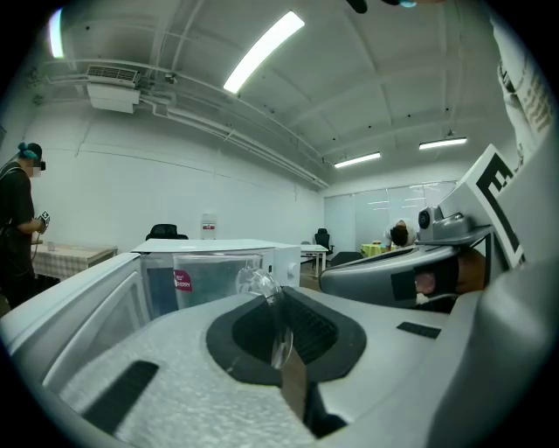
- distance from camera to the surface at column 275, row 133: 2.66 m
- sensor-to-surface at column 250, row 191 distance: 2.87 m
- camera range to the surface at column 293, row 174: 3.99 m
- closest to lens, the surface at column 283, row 153 or the surface at column 251, row 214: The surface at column 251, row 214
- point-to-point distance the surface at column 283, row 153–the surface at column 293, row 174: 0.82 m
